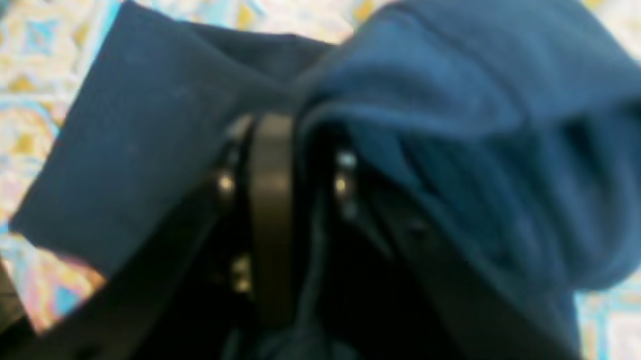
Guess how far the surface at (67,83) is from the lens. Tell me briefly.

Its depth is about 12 inches.

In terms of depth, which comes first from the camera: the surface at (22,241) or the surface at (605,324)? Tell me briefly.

The nearer one is the surface at (605,324).

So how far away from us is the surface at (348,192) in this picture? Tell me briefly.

That's 4 inches.

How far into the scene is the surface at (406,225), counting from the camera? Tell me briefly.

That's 3 inches.

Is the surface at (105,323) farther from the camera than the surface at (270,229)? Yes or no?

no

